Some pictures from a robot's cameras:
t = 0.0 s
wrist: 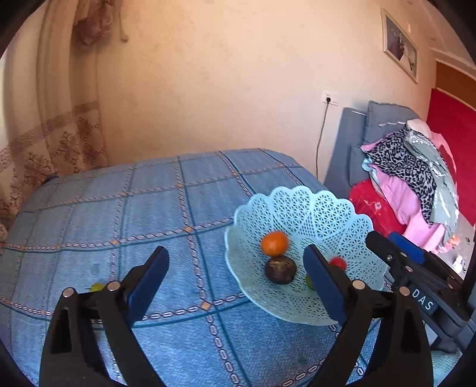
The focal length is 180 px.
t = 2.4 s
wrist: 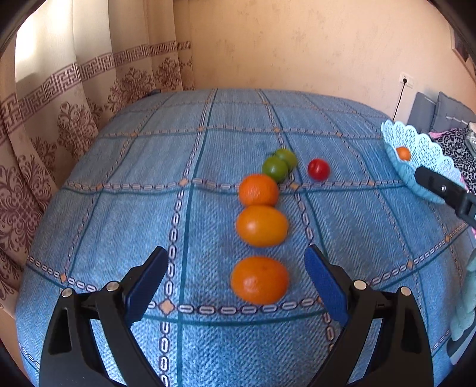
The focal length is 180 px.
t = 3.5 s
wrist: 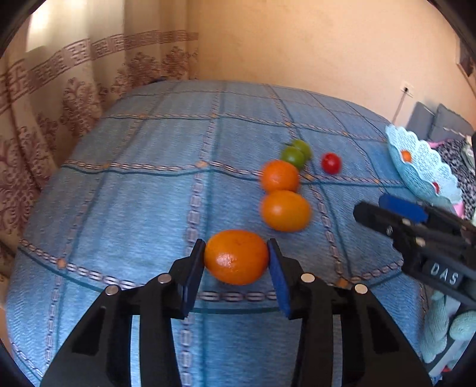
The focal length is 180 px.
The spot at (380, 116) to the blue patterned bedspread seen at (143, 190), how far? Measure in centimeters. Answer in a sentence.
A string stretched from the spot at (380, 116) to the blue patterned bedspread seen at (143, 190) would measure 70.0 cm.
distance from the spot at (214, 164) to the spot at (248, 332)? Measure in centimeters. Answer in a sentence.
The spot at (214, 164) and the spot at (248, 332) sit about 16.3 cm from each other.
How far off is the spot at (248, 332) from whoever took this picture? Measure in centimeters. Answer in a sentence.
The distance between the camera and the spot at (248, 332) comes out to 9.9 cm.
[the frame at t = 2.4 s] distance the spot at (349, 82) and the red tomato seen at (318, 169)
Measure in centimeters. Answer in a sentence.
The real-world distance between the spot at (349, 82) and the red tomato seen at (318, 169) is approximately 117.2 cm.
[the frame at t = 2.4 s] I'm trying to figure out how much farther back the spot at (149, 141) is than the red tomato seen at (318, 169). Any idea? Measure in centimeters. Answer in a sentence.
The depth of the spot at (149, 141) minus the depth of the red tomato seen at (318, 169) comes out to 6.6 cm.
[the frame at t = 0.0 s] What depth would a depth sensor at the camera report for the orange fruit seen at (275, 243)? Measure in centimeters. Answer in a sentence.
The orange fruit seen at (275, 243) is at a depth of 22.7 cm.
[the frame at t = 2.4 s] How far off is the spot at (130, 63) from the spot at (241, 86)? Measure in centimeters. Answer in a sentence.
The straight-line distance between the spot at (241, 86) and the spot at (130, 63) is 74.1 cm.
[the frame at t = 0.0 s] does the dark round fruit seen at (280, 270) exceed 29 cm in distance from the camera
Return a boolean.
false
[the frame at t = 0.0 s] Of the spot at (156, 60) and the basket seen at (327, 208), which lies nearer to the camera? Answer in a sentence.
The nearer to the camera, of the spot at (156, 60) and the basket seen at (327, 208), is the basket seen at (327, 208).
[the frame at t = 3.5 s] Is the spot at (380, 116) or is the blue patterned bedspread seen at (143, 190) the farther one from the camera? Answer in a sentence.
Between the spot at (380, 116) and the blue patterned bedspread seen at (143, 190), the more distant from the lens is the spot at (380, 116).
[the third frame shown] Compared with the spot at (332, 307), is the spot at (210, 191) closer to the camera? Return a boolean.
false
